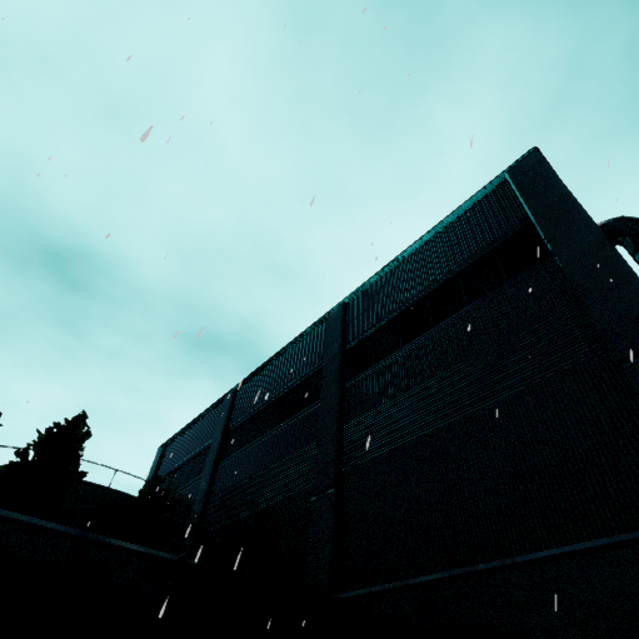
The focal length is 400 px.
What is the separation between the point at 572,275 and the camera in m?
8.10

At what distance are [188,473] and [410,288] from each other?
14690 mm

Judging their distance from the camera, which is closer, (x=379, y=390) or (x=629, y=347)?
(x=629, y=347)

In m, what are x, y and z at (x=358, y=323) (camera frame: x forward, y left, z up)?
(14.38, -1.40, -0.14)

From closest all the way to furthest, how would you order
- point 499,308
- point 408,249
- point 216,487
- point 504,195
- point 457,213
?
1. point 499,308
2. point 504,195
3. point 457,213
4. point 408,249
5. point 216,487

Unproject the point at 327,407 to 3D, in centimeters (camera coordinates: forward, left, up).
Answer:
(1268, -24, -280)

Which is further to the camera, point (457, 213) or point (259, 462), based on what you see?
point (259, 462)

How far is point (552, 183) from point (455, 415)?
6.40 metres

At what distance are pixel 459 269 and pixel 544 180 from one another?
3.04m

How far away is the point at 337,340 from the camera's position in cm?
1448

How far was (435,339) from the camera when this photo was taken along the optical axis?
1066cm

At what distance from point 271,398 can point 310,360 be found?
2518mm

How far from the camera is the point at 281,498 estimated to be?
12338 millimetres

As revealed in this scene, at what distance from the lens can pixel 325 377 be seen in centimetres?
1374

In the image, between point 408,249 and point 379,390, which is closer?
point 379,390

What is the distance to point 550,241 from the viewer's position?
9.03m

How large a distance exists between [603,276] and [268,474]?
11.3 m

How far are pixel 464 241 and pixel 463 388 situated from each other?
5009 millimetres

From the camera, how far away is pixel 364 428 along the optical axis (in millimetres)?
11020

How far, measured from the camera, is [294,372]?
53.6 feet

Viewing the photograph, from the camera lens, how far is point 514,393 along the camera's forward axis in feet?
26.0

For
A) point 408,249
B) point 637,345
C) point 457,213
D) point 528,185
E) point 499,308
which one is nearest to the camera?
point 637,345

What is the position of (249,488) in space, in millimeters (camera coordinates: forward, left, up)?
(14220, 2501, -6045)
